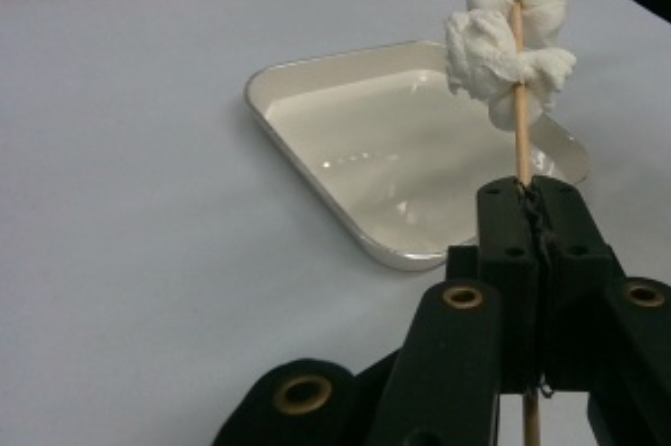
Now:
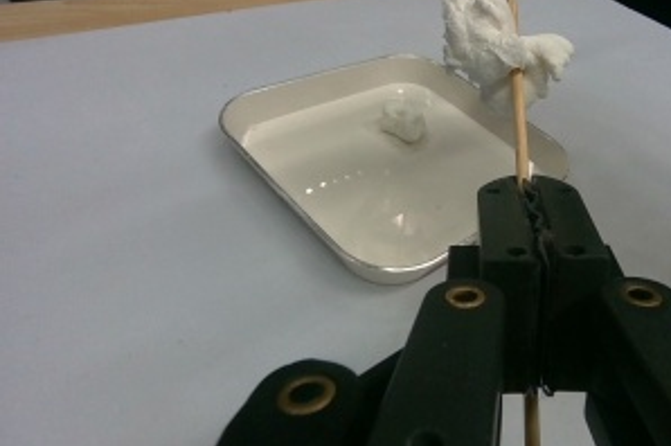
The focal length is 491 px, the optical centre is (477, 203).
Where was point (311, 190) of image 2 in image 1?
[330, 167]
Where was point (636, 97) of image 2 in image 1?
[656, 103]
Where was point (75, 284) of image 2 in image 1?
[95, 246]
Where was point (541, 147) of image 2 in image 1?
[561, 146]
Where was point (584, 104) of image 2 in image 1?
[604, 106]
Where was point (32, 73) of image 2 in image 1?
[58, 29]
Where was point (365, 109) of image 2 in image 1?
[388, 92]
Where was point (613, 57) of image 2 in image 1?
[635, 60]
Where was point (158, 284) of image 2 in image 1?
[177, 252]
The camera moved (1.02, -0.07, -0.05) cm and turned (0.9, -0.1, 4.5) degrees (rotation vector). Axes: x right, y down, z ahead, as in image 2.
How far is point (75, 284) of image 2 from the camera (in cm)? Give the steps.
Same point in image 1: (95, 246)
Lens distortion: small
Without the rotation = (95, 246) rotated by (-0.9, 0.1, -4.5) degrees = (100, 284)
Shift in x = 100 - 75 = 25 px
Pixels from centre = 100 - 477 = -377 px
Depth = (focal length × move right - pixels from centre × move ahead) / shift = (491 × 1.02 - (-377) × (-0.05)) / 25 = (500.82 - 18.85) / 25 = 481.97 / 25 = 19.3 cm
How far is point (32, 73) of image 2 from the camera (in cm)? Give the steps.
Same point in image 1: (58, 29)
Lens distortion: small
Without the rotation = (58, 29) rotated by (-0.9, 0.1, -4.5) degrees = (50, 71)
Shift in x = 50 - 32 = 18 px
Pixels from centre = 50 - 477 = -427 px
Depth = (focal length × move right - pixels from centre × move ahead) / shift = (491 × 1.02 - (-427) × (-0.05)) / 18 = (500.82 - 21.35) / 18 = 479.47 / 18 = 26.6 cm
